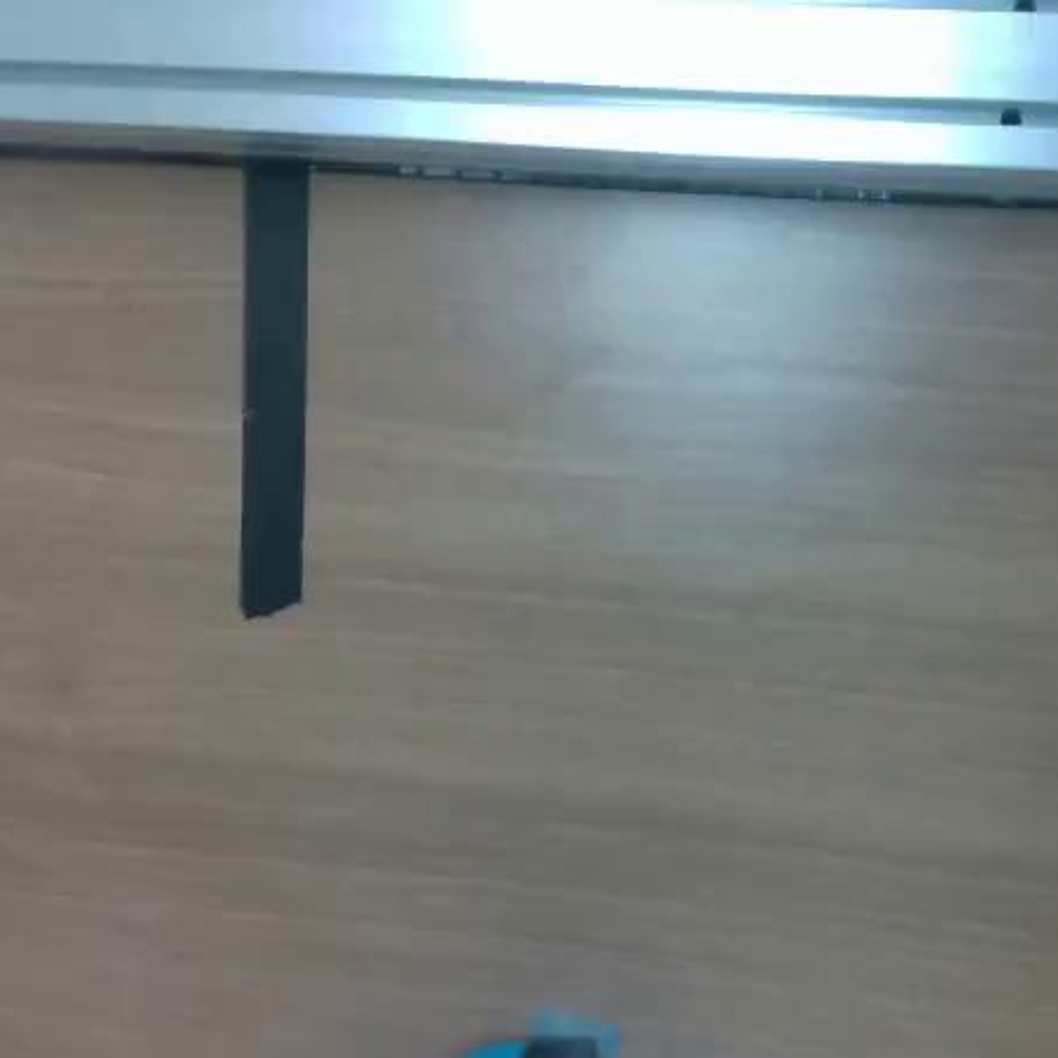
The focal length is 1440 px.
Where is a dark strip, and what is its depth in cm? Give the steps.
Position in the image: (275, 223)
Edge pixels: (244, 391), (306, 392)
Apparent span = sqrt((306 - 244)^2 + (392 - 391)^2) = 62 px
True span ≈ 2.3 cm
Distance from the camera = focal length * true span / apparent span = 1440 * 2.3 / 62 = 53.4 cm
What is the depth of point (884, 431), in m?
0.478
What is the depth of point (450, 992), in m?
0.530
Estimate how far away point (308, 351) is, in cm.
50.9
